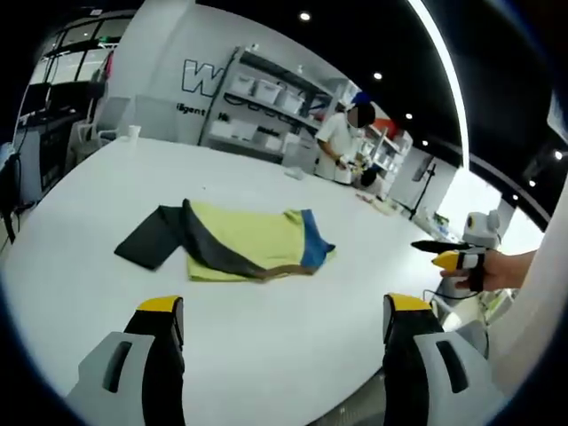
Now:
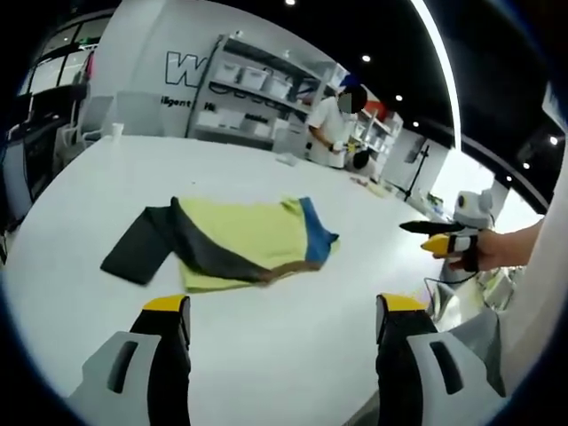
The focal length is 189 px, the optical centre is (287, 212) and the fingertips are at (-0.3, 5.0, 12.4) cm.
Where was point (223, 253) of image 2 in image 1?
[226, 251]
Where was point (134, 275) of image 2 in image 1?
[144, 261]
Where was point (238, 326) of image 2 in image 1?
[233, 313]
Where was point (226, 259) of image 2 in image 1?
[228, 257]
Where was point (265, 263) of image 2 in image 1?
[263, 263]
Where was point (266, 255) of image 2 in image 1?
[265, 257]
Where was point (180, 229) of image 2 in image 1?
[189, 227]
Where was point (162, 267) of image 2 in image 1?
[170, 257]
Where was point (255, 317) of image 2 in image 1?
[249, 308]
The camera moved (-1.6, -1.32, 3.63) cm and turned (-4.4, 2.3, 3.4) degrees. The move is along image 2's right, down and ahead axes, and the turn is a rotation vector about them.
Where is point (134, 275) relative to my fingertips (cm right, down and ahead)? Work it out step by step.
Same point in image 1: (144, 261)
Lens distortion: too large to triangulate
Estimated depth ≈ 18.2 cm
Right of the camera ≈ -20.7 cm
Down from the camera ≈ 8.5 cm
Offset = (right, down, depth) - fingertips = (-20.7, 8.5, 18.2) - (-0.3, 5.0, 12.4) = (-20.4, 3.5, 5.8) cm
Would the fingertips close on that exact spot? no
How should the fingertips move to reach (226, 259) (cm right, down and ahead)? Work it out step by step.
Same point in image 1: (228, 257)
Lens distortion: small
Corrected for the turn = (228, 257) rotated by (4.4, -2.3, -3.4) degrees = (223, 246)
Parallax in y = 246 - 259 = -13 px
Pixels from centre = 246 - 212 = 34 px
Depth = (focal length · move down - pixels from centre · move ahead) / parallax = (189 · (-1.32) - 34 · 3.63) / (-13) = (-249.48 - 123.42) / (-13) = -372.9 / (-13) = 28.7 cm
Right of the camera ≈ -9.8 cm
Down from the camera ≈ 7.5 cm
Offset = (right, down, depth) - fingertips = (-9.8, 7.5, 28.7) - (-0.3, 5.0, 12.4) = (-9.5, 2.5, 16.3) cm
Would the fingertips close on that exact spot? no
